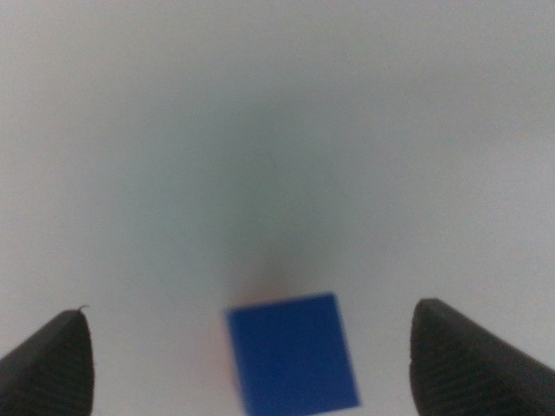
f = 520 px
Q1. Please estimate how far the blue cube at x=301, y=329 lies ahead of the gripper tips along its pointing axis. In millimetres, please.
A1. 108 millimetres.

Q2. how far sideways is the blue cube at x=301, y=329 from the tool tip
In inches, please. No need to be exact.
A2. 1 inch to the right.

